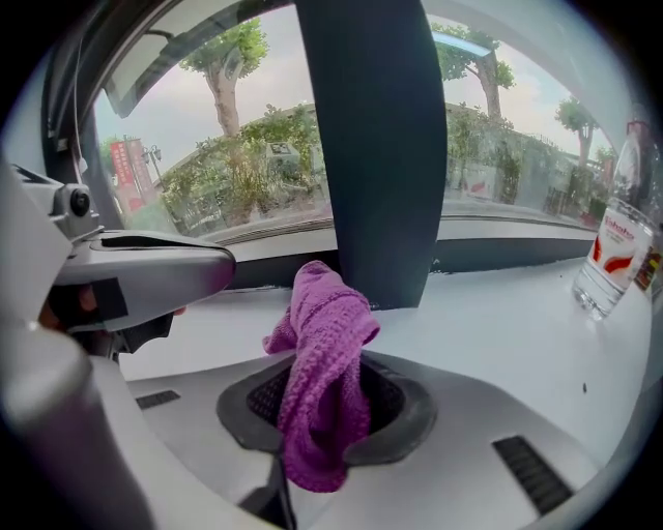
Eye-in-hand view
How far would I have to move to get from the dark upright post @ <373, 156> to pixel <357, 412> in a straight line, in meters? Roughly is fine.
Approx. 0.14 m.
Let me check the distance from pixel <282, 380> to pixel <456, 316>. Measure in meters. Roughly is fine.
Approx. 0.17 m.
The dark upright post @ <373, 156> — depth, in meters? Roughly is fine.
Approx. 0.08 m.
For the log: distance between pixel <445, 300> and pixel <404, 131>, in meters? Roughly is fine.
Approx. 0.16 m.
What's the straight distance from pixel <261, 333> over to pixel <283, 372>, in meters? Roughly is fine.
Approx. 0.10 m.
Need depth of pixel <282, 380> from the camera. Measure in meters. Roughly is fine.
Approx. 0.07 m.
